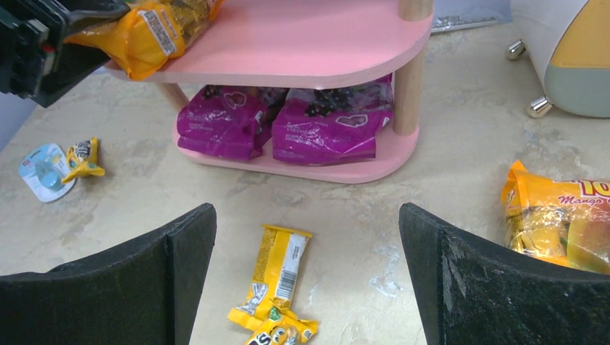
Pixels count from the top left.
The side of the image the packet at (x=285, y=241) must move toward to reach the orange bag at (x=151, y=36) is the left.
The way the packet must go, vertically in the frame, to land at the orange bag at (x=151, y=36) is up.
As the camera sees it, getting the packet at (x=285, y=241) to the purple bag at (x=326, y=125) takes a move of 5.0 cm right, 13.7 cm up and 0.8 cm back.
